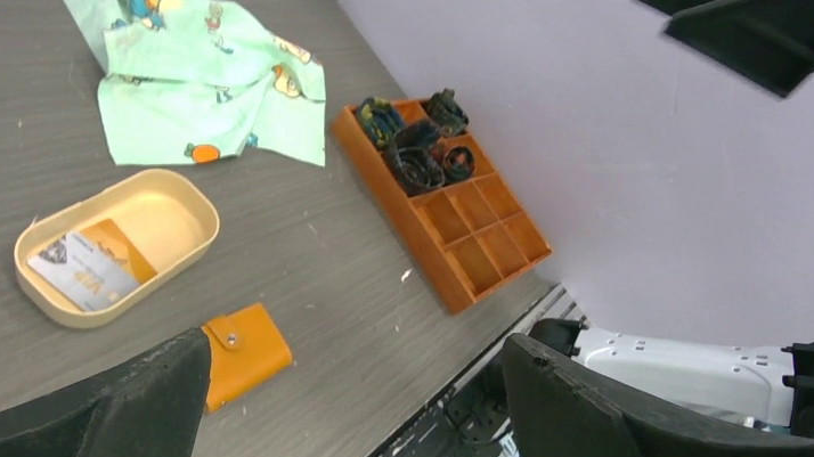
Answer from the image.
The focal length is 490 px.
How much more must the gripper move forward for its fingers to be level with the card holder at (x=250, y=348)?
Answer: About 18.5 cm along the axis.
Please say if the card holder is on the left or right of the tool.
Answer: The card holder? left.
